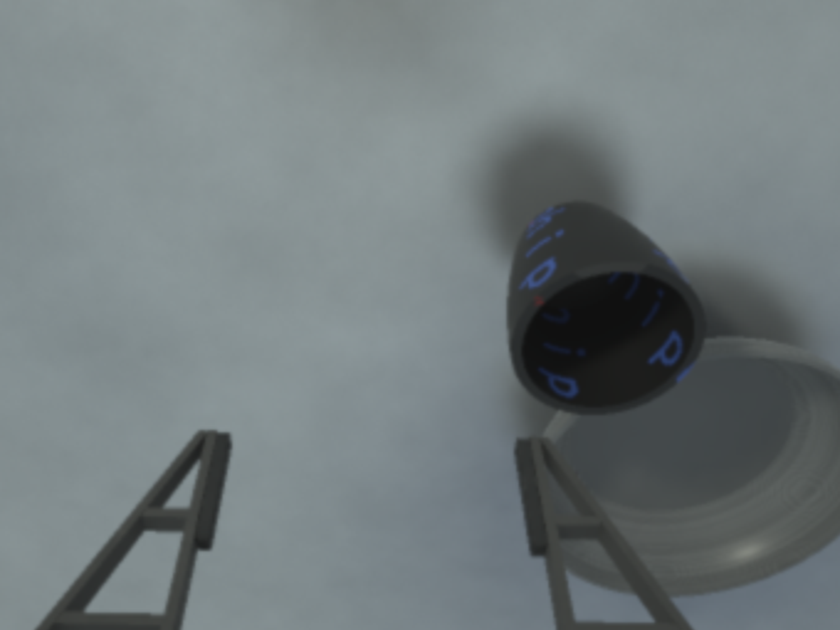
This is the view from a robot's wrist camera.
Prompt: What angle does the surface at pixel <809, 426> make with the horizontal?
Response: approx. 37°

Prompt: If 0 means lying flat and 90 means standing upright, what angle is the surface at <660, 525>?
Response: approx. 37°

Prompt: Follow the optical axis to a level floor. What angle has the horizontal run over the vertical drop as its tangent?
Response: approx. 36°

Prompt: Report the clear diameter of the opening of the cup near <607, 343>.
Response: approx. 0.05m

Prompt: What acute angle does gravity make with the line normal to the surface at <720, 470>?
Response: approx. 0°

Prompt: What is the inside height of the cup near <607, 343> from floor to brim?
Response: approx. 0.04m

